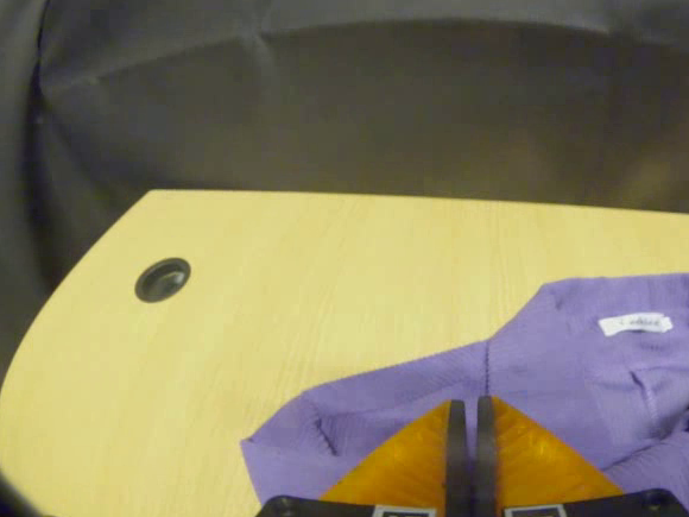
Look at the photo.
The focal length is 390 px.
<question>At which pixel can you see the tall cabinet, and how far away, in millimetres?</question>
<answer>I can't find the tall cabinet in this picture.</answer>
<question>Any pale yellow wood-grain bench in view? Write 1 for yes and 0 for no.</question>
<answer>1</answer>
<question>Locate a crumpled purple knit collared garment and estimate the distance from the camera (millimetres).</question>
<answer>(613, 383), 158 mm</answer>
